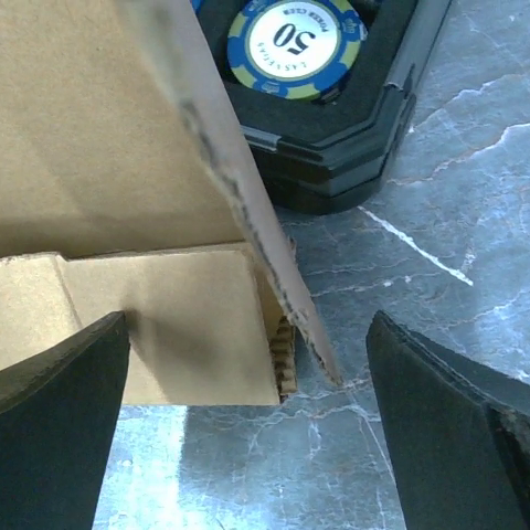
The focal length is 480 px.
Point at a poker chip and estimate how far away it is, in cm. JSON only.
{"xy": [294, 38], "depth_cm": 14.0}
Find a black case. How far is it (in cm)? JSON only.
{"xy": [324, 146], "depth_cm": 12.5}
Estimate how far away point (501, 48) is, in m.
0.180
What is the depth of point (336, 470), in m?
0.157
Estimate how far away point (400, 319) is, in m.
0.165
